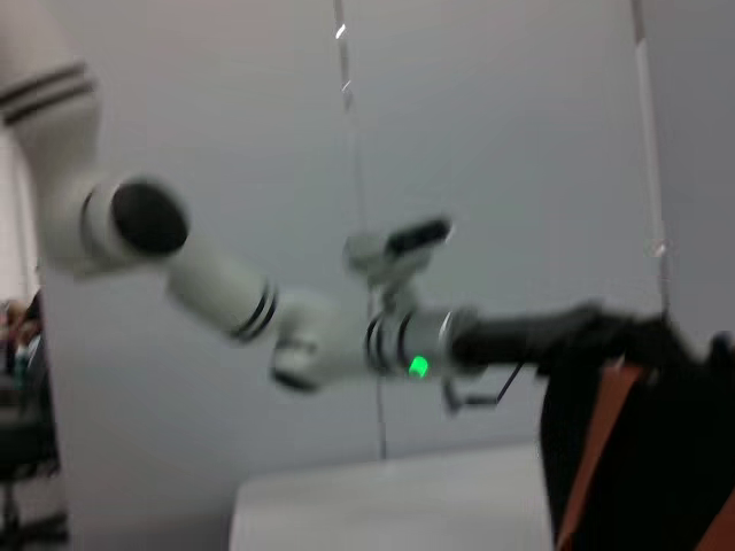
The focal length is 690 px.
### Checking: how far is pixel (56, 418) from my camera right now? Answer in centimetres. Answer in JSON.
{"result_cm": 83.5}

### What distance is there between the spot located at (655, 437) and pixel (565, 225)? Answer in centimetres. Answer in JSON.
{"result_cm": 57.4}

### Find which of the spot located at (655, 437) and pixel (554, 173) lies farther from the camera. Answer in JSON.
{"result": "pixel (554, 173)"}

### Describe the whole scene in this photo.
A white robot arm with black bands reaches from the upper left across a plain grey partition, with a green light glowing near its wrist. Its dark end meets a black and orange item at the right, and a white surface is below the arm. Part of a dark office chair shows at the left edge, and the picture is rather blurry.

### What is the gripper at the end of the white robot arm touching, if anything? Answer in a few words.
A black and orange fabric-like item, it appears

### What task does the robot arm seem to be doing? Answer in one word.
Handling

